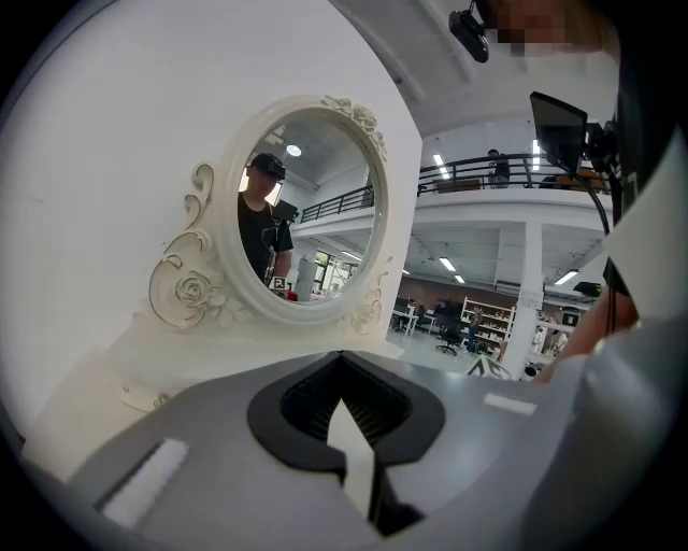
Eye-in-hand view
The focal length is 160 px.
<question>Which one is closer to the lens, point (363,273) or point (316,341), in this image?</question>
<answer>That would be point (316,341).</answer>
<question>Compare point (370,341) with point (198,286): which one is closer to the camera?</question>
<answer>Point (198,286), it seems.</answer>
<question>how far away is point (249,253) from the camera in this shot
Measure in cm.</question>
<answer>Looks like 30.7 cm.</answer>
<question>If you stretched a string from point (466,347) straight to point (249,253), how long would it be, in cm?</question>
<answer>Roughly 687.2 cm.</answer>
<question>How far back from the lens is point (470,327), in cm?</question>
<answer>Somewhere near 469.2 cm.</answer>
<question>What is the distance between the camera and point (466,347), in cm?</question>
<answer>Maybe 462.8 cm.</answer>
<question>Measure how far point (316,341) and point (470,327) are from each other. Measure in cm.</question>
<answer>Roughly 654.0 cm.</answer>
